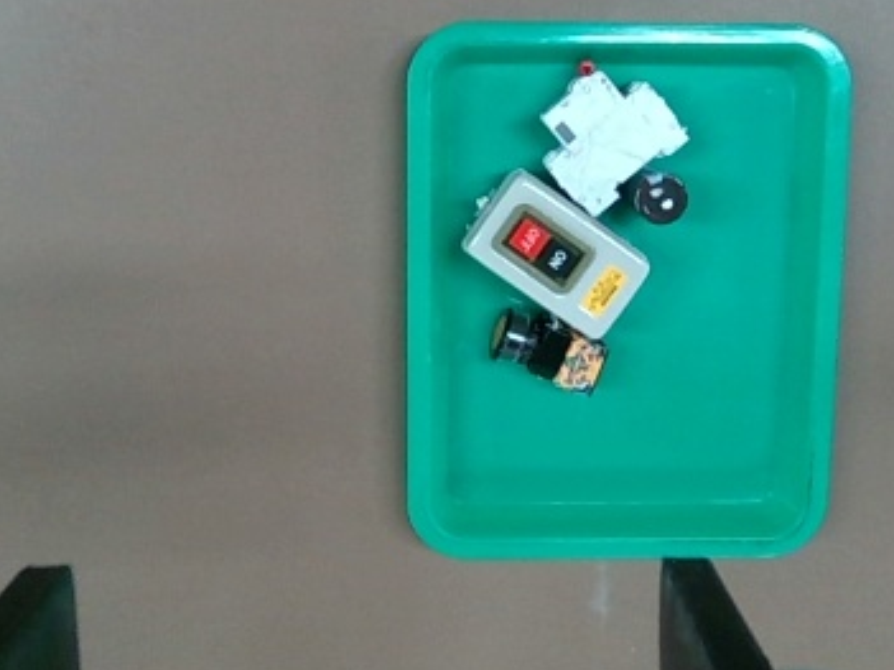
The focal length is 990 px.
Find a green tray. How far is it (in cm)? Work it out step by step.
Pixel: (696, 452)
Endpoints: (629, 26), (629, 556)
Size in the image = 556 - 26 = 530 px
Physical size ~ 32.8 cm
Distance from the camera = focal length * physical size / size in the image = 990 * 32.8 / 530 = 61.3 cm
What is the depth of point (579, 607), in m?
0.65
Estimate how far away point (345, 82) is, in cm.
60.2
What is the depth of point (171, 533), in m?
0.64
